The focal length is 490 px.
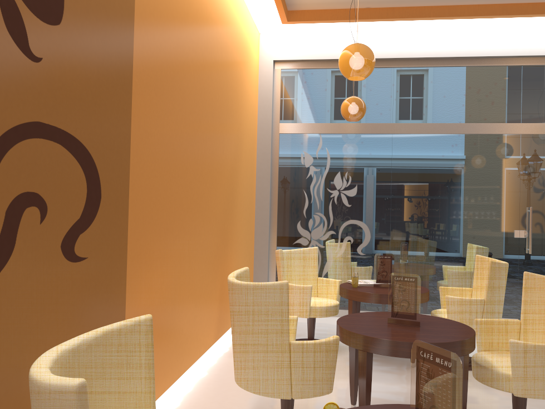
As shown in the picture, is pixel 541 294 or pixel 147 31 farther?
pixel 541 294

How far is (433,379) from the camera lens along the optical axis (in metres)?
1.43

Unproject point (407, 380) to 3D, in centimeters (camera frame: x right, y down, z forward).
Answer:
(114, 149, 418)

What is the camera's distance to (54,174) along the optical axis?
2118 mm

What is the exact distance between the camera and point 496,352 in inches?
134

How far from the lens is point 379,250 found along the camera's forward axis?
6.65 metres

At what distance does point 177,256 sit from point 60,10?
200 centimetres

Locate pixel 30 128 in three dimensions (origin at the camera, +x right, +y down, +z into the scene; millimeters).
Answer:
(-953, -300, 1956)

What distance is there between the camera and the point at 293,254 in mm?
5532

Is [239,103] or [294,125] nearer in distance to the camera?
[239,103]

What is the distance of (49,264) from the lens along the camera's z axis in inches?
82.6

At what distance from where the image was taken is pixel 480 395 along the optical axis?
3.85 m

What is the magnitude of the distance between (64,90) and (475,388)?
3.74 m

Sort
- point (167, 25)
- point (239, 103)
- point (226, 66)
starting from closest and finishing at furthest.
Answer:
point (167, 25), point (226, 66), point (239, 103)

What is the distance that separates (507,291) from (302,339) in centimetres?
293

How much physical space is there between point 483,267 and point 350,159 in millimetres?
2421

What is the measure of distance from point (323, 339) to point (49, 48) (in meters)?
2.02

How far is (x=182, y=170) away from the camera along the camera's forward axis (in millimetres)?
3776

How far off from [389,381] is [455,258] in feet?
9.45

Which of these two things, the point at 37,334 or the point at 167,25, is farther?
the point at 167,25

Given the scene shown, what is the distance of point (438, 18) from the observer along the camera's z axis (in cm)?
611

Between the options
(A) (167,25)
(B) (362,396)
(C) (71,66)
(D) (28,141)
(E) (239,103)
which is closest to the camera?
(D) (28,141)

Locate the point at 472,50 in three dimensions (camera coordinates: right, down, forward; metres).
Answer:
(2.61, -2.01, 6.44)
